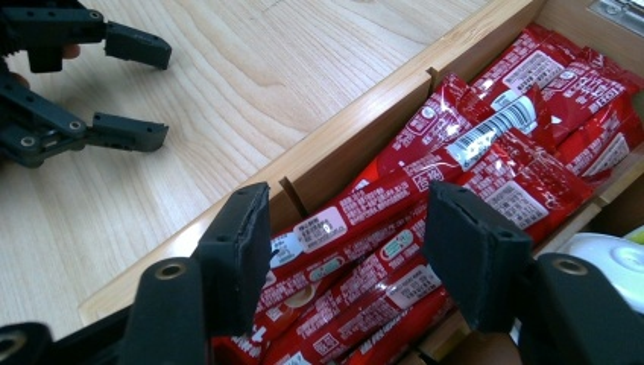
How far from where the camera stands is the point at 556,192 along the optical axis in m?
0.096

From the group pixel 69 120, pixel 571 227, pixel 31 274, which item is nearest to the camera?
pixel 571 227

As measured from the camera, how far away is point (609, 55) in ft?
0.436

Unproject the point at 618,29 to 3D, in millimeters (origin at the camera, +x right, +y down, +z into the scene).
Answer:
(114, -59, 127)

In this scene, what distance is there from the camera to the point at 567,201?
0.096 metres

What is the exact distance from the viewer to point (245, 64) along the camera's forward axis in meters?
0.239

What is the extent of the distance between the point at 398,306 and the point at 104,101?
0.826ft

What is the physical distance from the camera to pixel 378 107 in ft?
0.403

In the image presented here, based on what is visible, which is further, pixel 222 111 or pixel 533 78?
pixel 222 111

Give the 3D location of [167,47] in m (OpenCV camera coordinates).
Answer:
(-0.109, -0.095, 0.233)

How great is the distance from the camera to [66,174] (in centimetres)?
22.3

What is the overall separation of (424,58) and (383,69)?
0.096m

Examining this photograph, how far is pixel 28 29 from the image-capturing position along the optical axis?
0.189m

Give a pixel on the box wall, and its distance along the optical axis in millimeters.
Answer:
(342,137), 120 millimeters

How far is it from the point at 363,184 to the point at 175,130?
0.157 meters

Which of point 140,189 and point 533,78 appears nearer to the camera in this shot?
point 533,78

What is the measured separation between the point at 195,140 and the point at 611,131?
8.48 inches

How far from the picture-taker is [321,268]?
11.6cm
